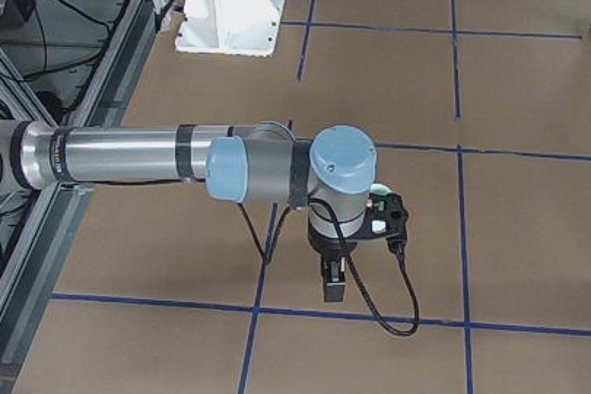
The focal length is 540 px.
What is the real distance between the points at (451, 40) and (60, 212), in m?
1.647
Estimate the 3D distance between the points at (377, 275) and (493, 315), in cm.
23.4
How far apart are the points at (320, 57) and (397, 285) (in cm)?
64.8
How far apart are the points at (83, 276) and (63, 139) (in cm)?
45.2
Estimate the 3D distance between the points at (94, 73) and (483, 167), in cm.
186.2
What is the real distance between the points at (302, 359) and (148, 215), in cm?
45.5
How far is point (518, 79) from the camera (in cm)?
137.3
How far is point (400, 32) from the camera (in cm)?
146.8
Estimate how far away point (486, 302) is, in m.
1.033
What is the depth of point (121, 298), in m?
1.035
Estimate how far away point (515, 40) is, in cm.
145.2
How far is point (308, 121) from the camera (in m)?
1.289
